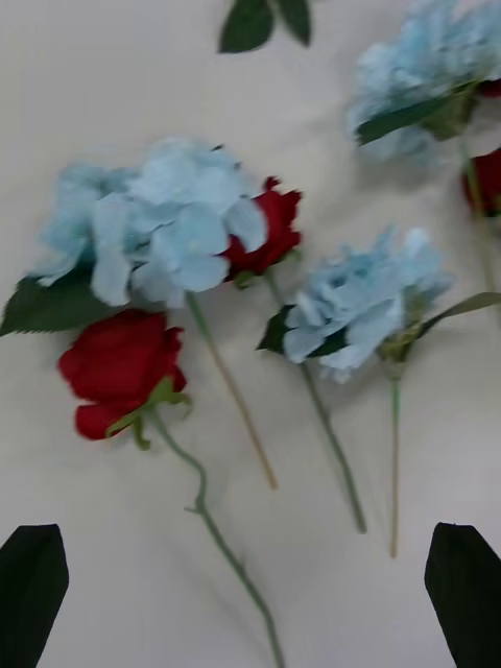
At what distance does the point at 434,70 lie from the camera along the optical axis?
0.352m

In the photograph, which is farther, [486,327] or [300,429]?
[486,327]

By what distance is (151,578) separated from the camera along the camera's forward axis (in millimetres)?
306

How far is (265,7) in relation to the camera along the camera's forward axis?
0.391m

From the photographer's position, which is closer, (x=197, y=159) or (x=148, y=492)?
(x=197, y=159)

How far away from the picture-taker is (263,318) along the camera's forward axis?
35.7 centimetres

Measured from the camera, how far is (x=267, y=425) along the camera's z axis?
34.7 centimetres

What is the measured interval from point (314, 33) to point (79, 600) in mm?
545

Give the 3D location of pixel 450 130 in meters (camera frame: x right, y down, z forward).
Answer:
(0.217, -0.219, 0.435)

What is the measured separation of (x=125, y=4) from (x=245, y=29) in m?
0.109

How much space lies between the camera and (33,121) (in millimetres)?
322

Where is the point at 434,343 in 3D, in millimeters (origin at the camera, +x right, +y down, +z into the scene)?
(186, 10, 407)

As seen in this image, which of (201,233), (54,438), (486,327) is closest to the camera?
(201,233)

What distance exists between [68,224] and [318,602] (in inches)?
13.87

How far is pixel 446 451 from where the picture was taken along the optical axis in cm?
39.5

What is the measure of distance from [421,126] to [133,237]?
0.352 meters

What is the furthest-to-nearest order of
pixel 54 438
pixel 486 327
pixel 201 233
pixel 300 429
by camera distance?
pixel 486 327 → pixel 300 429 → pixel 54 438 → pixel 201 233

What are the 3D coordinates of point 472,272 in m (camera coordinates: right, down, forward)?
(0.238, -0.065, 0.432)

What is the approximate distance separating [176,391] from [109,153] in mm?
205

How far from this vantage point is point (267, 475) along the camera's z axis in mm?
342

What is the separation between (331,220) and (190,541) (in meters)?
0.306

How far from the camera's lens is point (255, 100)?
1.253 ft

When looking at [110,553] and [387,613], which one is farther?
[387,613]
